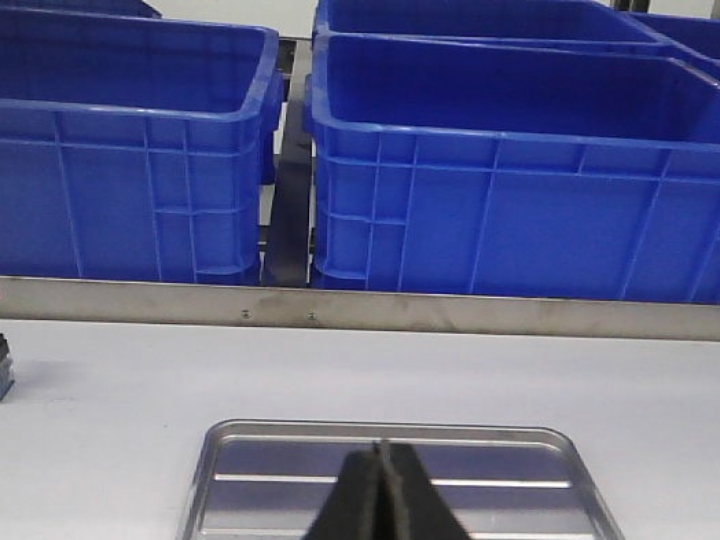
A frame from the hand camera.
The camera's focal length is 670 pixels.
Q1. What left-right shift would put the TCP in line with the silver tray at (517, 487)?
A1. right 8.6 cm

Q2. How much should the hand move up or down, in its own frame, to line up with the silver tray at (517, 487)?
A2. down 17.2 cm

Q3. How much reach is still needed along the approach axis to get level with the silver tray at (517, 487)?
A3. roughly 25.3 cm

